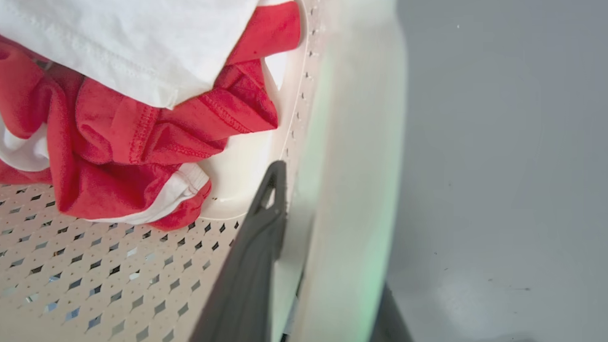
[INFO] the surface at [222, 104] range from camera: 185 millimetres
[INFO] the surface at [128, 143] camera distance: 165 millimetres
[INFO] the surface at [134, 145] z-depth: 167 millimetres
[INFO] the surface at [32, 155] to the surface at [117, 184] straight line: 52 millimetres
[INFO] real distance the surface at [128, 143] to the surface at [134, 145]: 4 millimetres
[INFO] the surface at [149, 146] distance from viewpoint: 175 millimetres
